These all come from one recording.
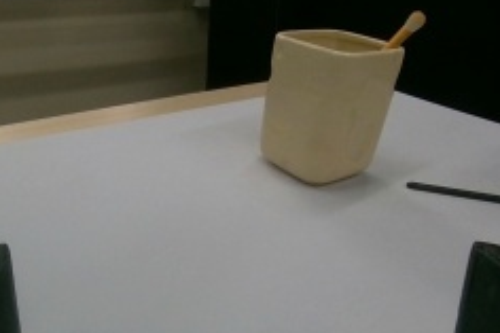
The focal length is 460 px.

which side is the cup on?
right
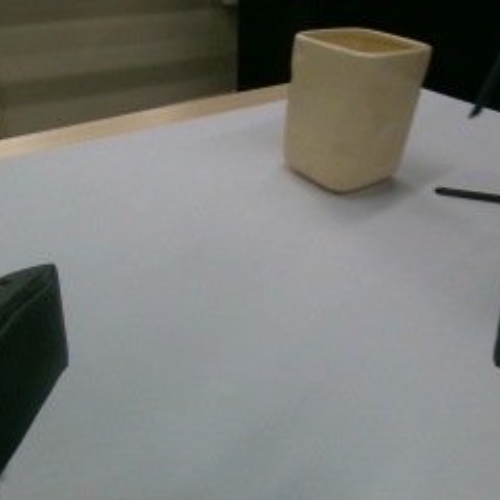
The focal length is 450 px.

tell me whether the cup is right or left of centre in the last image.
right
